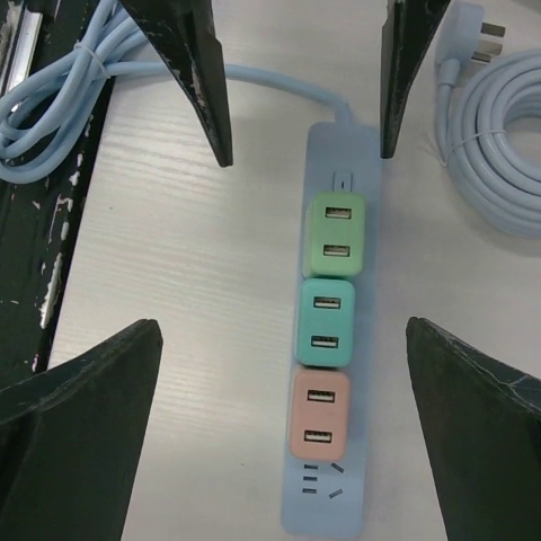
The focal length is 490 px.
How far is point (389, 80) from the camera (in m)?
0.199
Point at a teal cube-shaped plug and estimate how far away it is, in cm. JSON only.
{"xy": [326, 321], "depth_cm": 22.4}
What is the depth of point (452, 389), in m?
0.107
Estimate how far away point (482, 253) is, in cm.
30.0
